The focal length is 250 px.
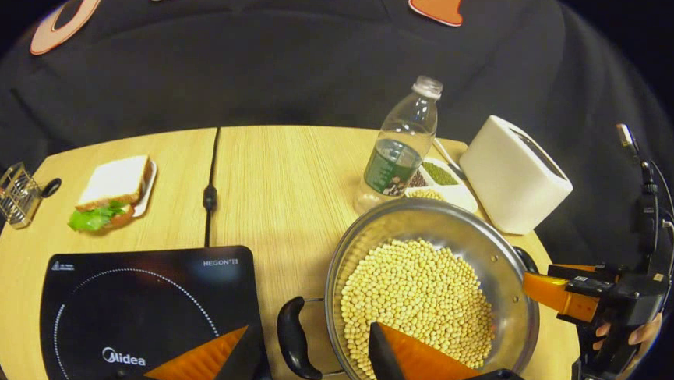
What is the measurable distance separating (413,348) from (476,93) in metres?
0.654

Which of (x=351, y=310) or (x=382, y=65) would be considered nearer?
(x=351, y=310)

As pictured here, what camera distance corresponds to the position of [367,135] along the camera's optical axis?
20.34 inches

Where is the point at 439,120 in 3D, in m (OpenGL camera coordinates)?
(0.266, 0.208, -0.575)

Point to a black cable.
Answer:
[209,188]

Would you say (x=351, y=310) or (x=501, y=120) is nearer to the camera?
(x=351, y=310)

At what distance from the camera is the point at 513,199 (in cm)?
33.6

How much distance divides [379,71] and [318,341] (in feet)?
1.750

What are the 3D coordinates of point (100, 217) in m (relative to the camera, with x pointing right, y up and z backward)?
(-0.297, -0.025, -0.201)

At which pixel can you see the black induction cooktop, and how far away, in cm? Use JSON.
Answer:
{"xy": [139, 305], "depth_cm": 14.0}

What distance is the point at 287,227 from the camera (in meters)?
0.302

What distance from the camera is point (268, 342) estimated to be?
0.187m

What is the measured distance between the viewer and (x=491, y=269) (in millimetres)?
257

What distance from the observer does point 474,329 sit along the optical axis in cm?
21.5

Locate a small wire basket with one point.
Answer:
(15,193)

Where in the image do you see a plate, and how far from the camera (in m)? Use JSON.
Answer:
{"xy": [144, 203], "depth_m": 0.265}

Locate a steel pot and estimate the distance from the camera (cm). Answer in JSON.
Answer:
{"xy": [483, 242], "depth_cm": 26.3}

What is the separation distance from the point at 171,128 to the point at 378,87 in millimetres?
458

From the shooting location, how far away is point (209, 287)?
17.5cm

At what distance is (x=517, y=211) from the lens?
1.098 ft

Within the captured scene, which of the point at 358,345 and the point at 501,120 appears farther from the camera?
the point at 501,120

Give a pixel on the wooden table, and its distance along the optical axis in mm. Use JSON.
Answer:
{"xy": [280, 188], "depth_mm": 351}

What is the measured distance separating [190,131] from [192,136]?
2.8 centimetres
